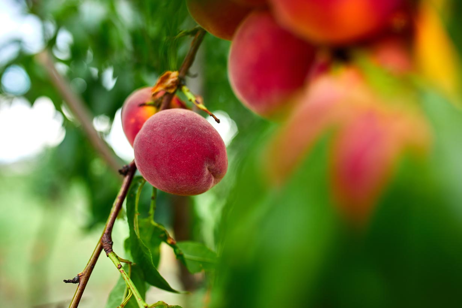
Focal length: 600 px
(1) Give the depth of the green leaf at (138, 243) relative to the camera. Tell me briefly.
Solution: About 18.9 in from the camera.
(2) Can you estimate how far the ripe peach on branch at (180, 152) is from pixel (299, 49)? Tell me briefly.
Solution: Looks like 6.9 in.
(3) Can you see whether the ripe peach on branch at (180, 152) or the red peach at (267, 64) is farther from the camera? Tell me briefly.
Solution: Probably the ripe peach on branch.
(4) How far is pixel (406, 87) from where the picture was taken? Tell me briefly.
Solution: 10.7 in from the camera.
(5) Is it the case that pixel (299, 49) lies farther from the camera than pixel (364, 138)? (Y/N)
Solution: Y
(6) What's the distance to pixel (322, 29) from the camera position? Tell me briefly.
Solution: Around 11.4 in.
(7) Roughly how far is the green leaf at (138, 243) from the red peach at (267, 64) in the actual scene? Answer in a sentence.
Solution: I'd say 8.6 in.
